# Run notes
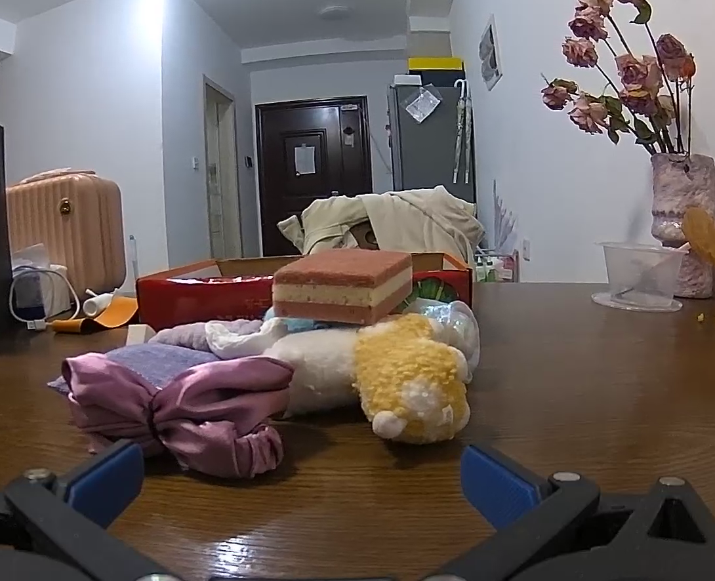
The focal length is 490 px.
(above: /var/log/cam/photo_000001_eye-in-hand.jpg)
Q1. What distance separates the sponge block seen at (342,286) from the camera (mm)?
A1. 303

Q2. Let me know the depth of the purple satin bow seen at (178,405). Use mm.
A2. 214

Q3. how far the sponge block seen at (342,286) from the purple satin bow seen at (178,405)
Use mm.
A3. 129

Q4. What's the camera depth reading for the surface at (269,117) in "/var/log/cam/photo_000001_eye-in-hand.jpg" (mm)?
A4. 4903

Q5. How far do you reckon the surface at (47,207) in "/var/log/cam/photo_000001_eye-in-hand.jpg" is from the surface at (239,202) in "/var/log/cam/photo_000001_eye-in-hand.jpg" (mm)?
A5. 3851

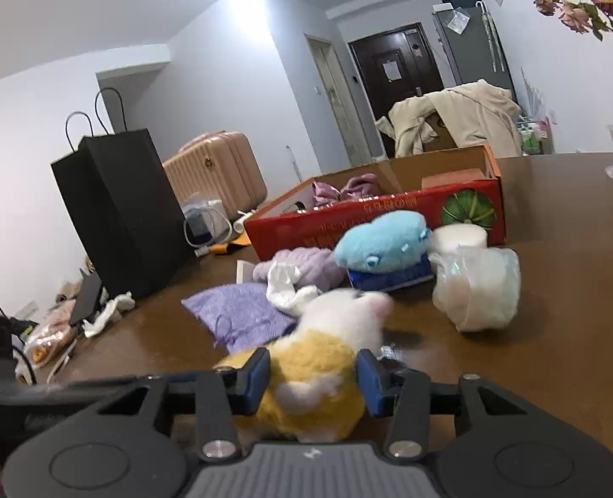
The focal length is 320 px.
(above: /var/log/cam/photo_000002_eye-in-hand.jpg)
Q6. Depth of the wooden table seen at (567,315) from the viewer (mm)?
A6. 167

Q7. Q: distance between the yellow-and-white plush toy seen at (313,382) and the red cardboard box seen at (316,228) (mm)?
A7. 270

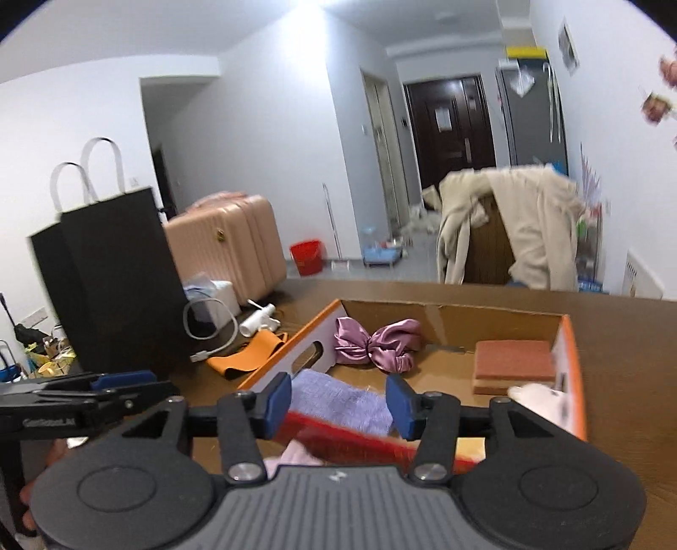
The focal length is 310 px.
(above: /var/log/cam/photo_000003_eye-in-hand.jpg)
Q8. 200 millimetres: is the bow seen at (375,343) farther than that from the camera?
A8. Yes.

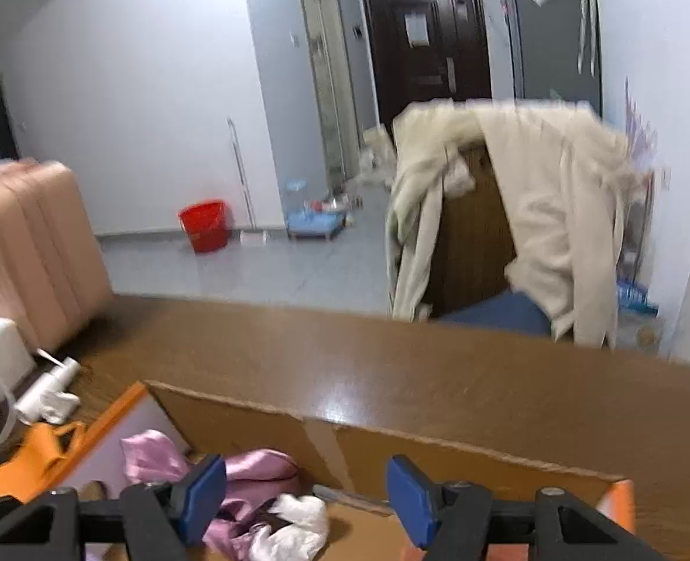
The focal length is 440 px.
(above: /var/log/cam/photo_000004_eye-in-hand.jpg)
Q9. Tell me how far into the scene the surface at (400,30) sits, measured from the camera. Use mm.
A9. 3883

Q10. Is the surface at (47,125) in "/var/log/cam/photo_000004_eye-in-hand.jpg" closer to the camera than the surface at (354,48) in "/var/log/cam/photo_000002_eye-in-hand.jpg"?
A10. Yes.

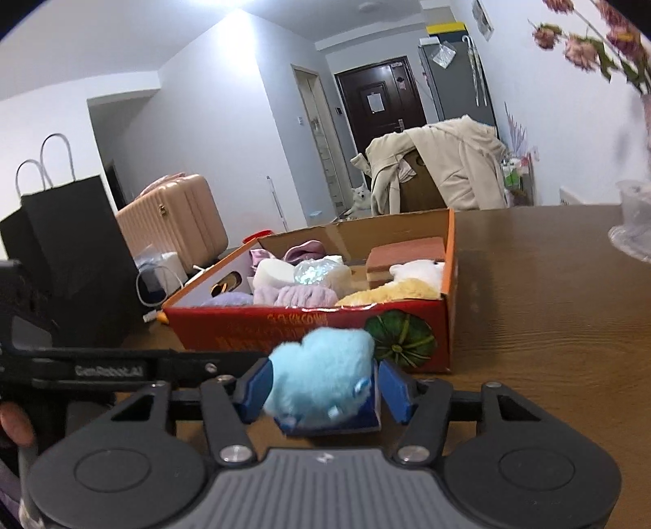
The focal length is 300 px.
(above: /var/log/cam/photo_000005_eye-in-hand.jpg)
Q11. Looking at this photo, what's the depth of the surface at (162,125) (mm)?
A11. 2817

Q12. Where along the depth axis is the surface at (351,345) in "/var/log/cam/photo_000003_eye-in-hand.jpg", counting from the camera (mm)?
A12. 421

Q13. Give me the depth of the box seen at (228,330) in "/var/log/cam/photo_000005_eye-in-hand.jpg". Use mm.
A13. 290

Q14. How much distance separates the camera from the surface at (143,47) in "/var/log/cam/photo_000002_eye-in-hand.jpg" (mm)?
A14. 2757

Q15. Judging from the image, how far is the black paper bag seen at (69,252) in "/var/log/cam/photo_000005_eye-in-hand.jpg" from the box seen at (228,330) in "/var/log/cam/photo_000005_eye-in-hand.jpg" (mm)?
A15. 377

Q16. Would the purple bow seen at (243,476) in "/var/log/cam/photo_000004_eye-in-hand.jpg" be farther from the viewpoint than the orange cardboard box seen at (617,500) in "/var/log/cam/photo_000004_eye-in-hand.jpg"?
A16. Yes.

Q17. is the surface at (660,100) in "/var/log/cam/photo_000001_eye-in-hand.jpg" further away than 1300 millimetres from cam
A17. No.

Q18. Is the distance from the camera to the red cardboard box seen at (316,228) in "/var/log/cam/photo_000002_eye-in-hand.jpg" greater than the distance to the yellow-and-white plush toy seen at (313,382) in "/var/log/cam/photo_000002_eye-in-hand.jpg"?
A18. Yes.

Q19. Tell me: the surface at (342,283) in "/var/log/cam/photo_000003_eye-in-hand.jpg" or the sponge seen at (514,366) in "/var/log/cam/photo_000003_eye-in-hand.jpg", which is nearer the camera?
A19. sponge seen at (514,366) in "/var/log/cam/photo_000003_eye-in-hand.jpg"

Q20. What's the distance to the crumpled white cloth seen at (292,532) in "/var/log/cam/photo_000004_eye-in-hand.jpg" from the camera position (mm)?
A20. 218

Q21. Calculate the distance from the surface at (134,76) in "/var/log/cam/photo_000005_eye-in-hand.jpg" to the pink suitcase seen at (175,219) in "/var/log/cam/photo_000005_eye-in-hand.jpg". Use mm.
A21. 3379

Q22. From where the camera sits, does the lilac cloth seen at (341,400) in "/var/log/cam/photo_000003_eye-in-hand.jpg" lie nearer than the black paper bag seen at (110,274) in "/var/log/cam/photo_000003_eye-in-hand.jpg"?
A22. Yes.

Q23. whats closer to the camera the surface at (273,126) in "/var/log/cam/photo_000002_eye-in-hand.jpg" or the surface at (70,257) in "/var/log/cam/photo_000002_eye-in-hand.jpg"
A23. surface at (70,257) in "/var/log/cam/photo_000002_eye-in-hand.jpg"

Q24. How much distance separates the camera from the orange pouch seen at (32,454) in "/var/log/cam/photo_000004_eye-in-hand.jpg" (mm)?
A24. 296

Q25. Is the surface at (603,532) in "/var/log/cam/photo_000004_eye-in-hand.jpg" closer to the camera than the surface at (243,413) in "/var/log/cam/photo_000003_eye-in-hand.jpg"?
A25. Yes.

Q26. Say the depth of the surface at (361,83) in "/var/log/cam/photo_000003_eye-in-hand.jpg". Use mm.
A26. 2792

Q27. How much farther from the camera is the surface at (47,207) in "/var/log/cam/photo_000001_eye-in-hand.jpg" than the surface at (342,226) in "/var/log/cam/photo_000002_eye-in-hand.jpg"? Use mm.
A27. 356

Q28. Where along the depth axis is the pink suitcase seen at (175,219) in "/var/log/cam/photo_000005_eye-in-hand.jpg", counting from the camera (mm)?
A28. 613

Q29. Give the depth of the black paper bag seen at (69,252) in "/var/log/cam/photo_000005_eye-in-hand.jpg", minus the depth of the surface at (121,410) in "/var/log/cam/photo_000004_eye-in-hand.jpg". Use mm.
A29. 110

